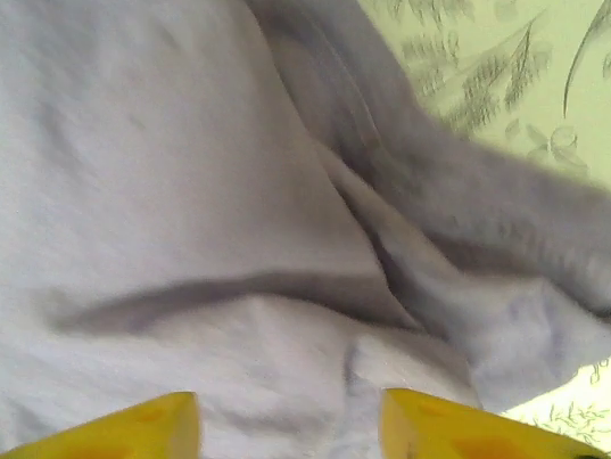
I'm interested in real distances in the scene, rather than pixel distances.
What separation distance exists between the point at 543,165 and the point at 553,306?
0.044 metres

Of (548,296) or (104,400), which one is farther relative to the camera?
(104,400)

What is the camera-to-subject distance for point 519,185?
0.141 m

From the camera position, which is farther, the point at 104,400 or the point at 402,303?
the point at 104,400

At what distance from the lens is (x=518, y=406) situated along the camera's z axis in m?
0.147

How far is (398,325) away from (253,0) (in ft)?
0.398

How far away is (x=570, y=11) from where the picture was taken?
0.134 meters

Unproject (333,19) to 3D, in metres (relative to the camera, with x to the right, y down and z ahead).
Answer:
(0.009, -0.069, 0.149)

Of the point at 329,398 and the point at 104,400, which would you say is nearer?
the point at 329,398

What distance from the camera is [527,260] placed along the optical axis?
14.3cm

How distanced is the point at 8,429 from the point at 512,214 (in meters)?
0.214

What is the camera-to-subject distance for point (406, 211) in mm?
149

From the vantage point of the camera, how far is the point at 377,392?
0.151 meters

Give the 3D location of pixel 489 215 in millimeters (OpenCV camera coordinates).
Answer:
(59, -4, 144)

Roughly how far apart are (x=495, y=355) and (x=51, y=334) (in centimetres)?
16.6

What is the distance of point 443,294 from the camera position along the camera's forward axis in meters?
0.149

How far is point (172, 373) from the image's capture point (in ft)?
0.524

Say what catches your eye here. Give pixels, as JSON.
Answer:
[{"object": "wrinkled cloth", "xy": [147, 173]}]
